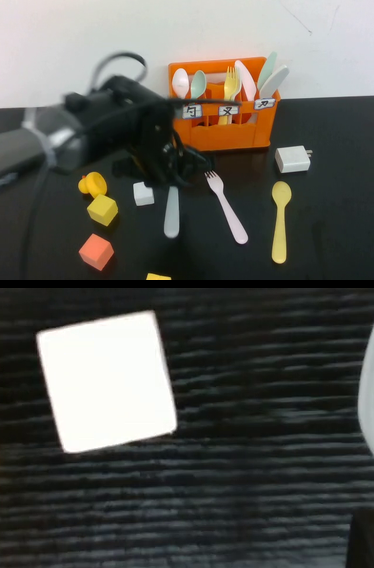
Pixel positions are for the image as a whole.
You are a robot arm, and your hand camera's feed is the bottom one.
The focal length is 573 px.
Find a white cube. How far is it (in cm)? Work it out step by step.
Pixel: (105, 381)
Endpoints: (94, 320), (120, 445)
Span in the image = sqrt((120 - 94)**2 + (445 - 320)**2) = 128 px
True span ~ 3.9 cm
Distance from the camera = focal length * true span / span in the image = 573 * 3.9 / 128 = 17.5 cm
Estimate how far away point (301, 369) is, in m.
0.216
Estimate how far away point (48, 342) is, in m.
0.174
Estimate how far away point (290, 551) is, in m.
0.223
